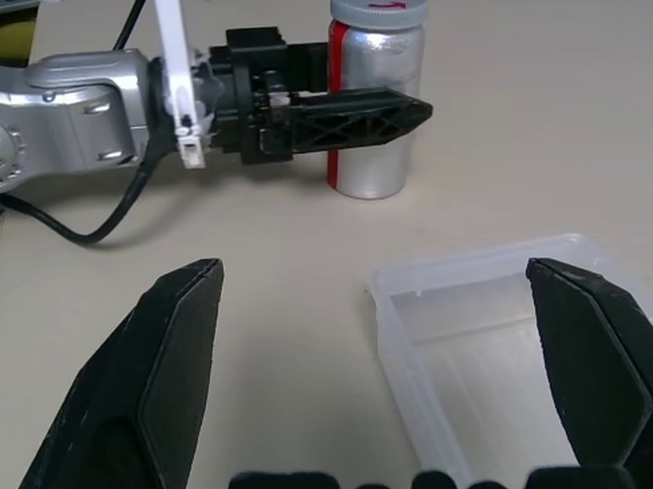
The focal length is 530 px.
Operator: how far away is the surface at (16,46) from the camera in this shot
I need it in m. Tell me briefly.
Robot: The camera is separated from the surface at (16,46) by 0.606 m.
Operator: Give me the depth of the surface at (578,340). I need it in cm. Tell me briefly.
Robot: From the lens, the surface at (578,340) is about 9.9 cm away.
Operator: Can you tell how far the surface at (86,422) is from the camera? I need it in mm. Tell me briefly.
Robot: The estimated depth of the surface at (86,422) from the camera is 72 mm.
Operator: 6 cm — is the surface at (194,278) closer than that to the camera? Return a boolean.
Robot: false
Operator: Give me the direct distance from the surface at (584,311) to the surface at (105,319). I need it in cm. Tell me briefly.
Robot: From the surface at (584,311) to the surface at (105,319) it is 22.7 cm.
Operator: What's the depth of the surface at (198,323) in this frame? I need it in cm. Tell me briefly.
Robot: The distance from the camera to the surface at (198,323) is 10.4 cm.
